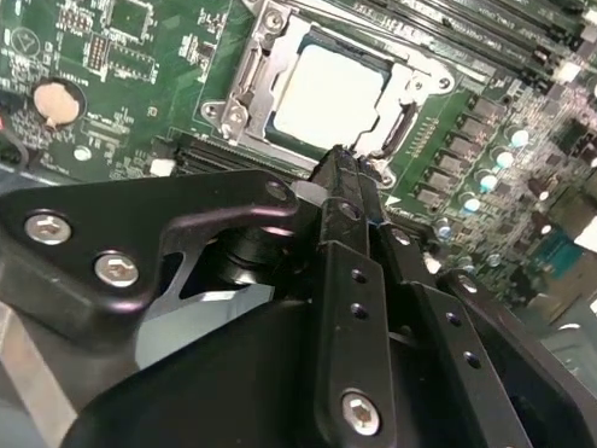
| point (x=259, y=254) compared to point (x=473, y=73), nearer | point (x=259, y=254) |
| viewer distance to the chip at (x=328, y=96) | 212 millimetres |
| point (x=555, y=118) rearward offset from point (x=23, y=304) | 156 millimetres |
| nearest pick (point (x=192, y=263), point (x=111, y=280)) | point (x=111, y=280) |
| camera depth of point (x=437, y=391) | 80 millimetres |
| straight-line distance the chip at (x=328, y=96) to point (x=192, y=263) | 136 millimetres |
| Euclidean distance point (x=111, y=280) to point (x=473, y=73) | 195 millimetres |
